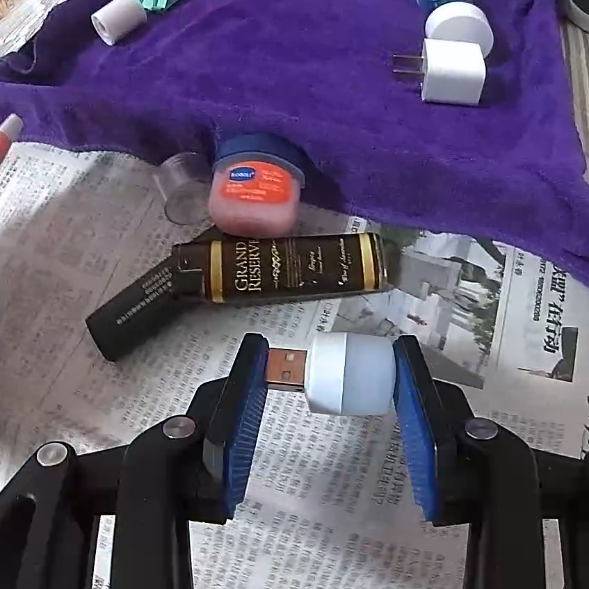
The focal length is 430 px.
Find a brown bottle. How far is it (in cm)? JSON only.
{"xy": [293, 266], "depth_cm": 15.4}
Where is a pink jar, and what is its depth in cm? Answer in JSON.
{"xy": [256, 189], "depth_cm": 15.2}
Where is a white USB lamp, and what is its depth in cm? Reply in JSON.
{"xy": [346, 374], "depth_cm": 10.4}
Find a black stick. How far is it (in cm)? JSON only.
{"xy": [133, 311], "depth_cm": 15.1}
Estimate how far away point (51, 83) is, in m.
0.23
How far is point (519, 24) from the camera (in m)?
0.23
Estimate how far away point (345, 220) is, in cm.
17.9
